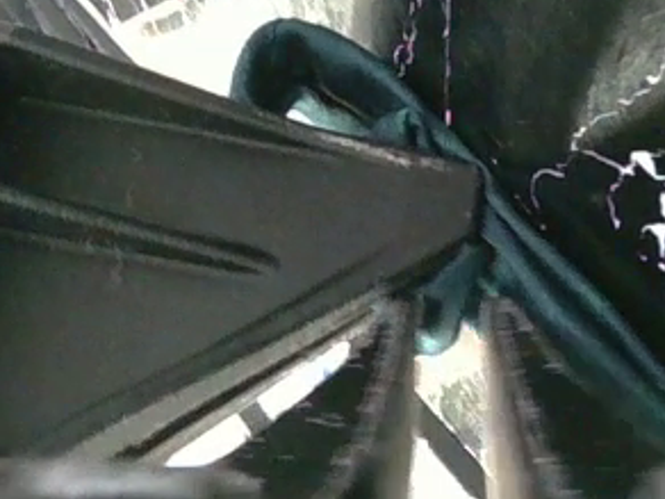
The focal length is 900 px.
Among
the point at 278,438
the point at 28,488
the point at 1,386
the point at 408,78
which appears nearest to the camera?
the point at 28,488

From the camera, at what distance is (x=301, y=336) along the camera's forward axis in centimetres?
13.6

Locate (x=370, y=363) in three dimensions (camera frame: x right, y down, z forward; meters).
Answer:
(0.005, 0.014, 0.116)

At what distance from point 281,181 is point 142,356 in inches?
1.29

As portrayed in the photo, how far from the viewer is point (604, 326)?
0.135m

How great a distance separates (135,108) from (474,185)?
5.3 cm

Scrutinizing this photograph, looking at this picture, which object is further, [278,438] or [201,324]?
[201,324]

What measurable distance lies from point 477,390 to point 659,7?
0.154 metres

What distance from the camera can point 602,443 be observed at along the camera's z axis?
0.084m

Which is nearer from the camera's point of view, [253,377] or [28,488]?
[28,488]

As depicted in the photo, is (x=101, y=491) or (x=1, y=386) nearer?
(x=101, y=491)

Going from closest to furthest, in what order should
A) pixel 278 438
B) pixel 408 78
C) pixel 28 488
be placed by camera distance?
1. pixel 28 488
2. pixel 278 438
3. pixel 408 78

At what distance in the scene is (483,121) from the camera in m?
0.137

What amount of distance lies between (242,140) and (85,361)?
40 millimetres

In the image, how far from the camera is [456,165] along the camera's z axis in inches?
5.63

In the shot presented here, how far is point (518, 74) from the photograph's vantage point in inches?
4.70

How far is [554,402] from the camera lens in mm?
98

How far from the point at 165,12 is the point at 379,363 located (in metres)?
0.193

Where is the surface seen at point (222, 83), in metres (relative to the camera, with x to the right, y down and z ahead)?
(-0.032, -0.049, 0.268)

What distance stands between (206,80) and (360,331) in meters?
0.166

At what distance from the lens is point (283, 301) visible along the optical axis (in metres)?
0.134

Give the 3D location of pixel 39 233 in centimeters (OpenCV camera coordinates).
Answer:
(-4.1, -0.2, 13.3)

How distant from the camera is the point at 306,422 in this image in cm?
9.4
